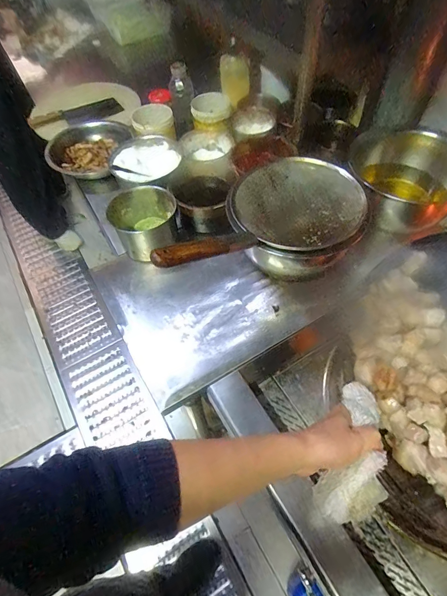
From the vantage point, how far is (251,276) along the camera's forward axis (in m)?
0.817

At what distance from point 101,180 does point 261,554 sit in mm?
1263

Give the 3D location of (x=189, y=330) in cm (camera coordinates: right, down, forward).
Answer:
(-7.2, 6.8, 74.4)

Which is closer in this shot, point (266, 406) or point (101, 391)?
point (266, 406)

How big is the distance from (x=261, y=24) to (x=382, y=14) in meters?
0.351

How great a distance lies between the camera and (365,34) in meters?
0.766

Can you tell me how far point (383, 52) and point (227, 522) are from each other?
4.682ft

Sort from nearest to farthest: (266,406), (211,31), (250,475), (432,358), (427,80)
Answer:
(250,475), (432,358), (266,406), (427,80), (211,31)

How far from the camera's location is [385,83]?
2.705ft

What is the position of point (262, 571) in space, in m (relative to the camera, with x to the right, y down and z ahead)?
(0.121, 0.845, 1.116)

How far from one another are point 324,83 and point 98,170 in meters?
0.686

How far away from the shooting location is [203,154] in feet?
3.439

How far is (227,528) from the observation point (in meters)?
1.189

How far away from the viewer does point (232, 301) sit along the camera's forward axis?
0.782 meters

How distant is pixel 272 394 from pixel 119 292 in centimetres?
41.2

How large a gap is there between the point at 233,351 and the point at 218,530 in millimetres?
820

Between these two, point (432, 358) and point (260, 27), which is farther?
point (260, 27)

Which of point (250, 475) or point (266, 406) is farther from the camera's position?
point (266, 406)

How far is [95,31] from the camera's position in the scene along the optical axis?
5.164 ft

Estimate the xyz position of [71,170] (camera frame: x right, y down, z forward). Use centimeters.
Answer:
(-45.5, -38.5, 105.3)

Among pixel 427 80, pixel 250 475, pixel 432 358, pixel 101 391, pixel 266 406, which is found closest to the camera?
pixel 250 475

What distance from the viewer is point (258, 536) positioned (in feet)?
3.815

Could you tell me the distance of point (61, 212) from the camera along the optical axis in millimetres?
2213
